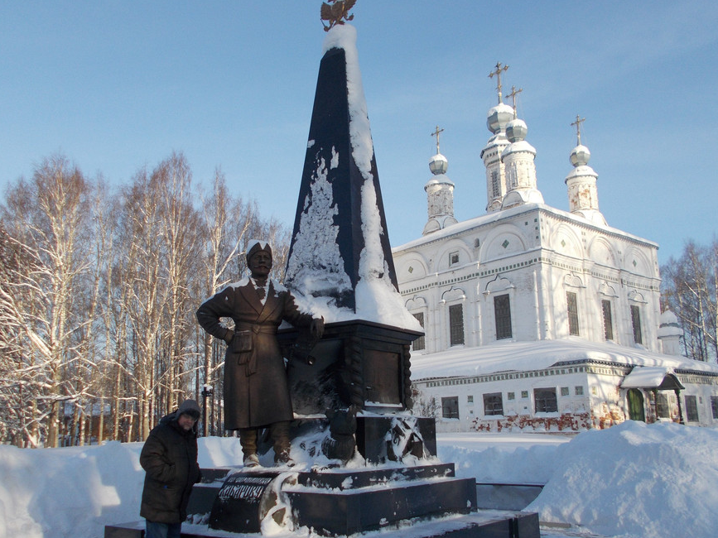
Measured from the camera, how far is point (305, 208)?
5.63 meters

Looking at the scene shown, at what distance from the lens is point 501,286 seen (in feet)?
82.9

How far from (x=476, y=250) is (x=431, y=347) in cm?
487

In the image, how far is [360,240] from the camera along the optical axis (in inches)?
206

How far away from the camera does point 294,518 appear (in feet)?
12.8

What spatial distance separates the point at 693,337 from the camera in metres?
36.9

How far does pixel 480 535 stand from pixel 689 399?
24.4 metres

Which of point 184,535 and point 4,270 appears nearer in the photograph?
point 184,535

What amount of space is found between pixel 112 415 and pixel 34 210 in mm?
7871

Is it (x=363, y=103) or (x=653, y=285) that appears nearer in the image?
(x=363, y=103)

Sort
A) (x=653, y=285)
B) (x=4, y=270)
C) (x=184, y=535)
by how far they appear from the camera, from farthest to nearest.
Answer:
1. (x=653, y=285)
2. (x=4, y=270)
3. (x=184, y=535)

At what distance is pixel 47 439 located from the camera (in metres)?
16.6

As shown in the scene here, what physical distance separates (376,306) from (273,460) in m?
1.43

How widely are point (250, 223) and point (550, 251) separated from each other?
38.9 feet

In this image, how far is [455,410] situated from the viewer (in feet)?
75.5

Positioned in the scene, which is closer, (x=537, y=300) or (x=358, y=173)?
(x=358, y=173)

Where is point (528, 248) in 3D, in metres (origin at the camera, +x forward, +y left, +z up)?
(24.59, -6.79, 0.81)

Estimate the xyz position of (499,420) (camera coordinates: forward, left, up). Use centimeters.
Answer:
(2173, -502, -542)

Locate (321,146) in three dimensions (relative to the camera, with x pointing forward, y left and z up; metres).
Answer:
(5.69, 0.35, 1.13)

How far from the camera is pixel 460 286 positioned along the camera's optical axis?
88.2 feet

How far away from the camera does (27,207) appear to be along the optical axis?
18975 mm

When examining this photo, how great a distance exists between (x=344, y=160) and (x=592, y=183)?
1112 inches

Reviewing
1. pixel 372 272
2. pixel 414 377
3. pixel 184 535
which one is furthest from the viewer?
pixel 414 377
